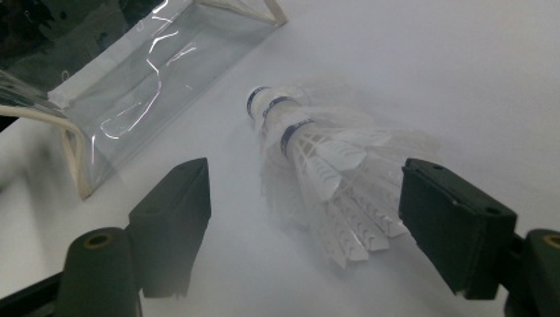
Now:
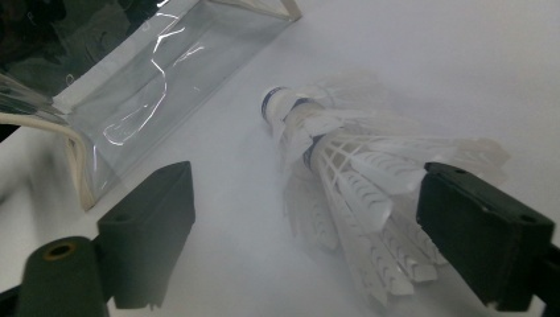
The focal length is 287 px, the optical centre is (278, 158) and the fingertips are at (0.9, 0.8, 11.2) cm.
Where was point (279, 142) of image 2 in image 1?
[261, 135]
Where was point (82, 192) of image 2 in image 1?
[80, 182]
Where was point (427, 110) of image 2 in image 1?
[389, 108]
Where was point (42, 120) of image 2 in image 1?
[41, 113]
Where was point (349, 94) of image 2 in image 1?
[323, 94]
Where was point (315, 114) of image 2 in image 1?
[290, 110]
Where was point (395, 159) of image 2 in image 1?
[347, 144]
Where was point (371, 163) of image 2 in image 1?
[330, 148]
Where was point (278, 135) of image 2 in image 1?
[258, 128]
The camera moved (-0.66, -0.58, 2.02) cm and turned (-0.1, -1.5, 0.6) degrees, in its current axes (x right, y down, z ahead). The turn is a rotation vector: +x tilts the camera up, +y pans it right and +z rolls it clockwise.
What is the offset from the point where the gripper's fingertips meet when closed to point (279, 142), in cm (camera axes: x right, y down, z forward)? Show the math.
Match in image 1: (261, 135)
Lens distortion: small
With the camera's turn undone = (261, 135) rotated by (0.1, 1.5, -0.6) degrees = (268, 135)
Disparity in x = 268 - 279 = -11 px
Pixels from centre = 268 - 278 = -10 px
Depth = (focal length * move right - pixels from centre * move ahead) / disparity = (287 * (-0.66) - (-10) * 2.02) / (-11) = (-189.42 - (-20.2)) / (-11) = -169.22 / (-11) = 15.4 cm
Right of the camera = (x - centre x) * depth / focal length = (279 - 278) * 15.4 / 287 = 0.1 cm
Down from the camera = (y - centre y) * depth / focal length = (142 - 158) * 15.4 / 287 = -0.9 cm
Offset = (right, down, depth) - fingertips = (0.1, -0.9, 15.4) - (0.9, 0.8, 11.2) = (-0.8, -1.7, 4.2) cm
Between the fingers? no
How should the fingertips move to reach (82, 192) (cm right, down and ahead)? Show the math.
Match in image 1: (80, 182)
Lens distortion: small
With the camera's turn undone = (80, 182) rotated by (0.1, 1.5, -0.6) degrees = (91, 183)
Disparity in x = 91 - 82 = 9 px, too small to triangulate
Depth by eye ~ 22.1 cm
Right of the camera ~ -15.3 cm
Down from the camera ~ 2.6 cm
Offset = (right, down, depth) - fingertips = (-15.3, 2.6, 22.1) - (0.9, 0.8, 11.2) = (-16.2, 1.8, 10.9) cm
Between the fingers? no
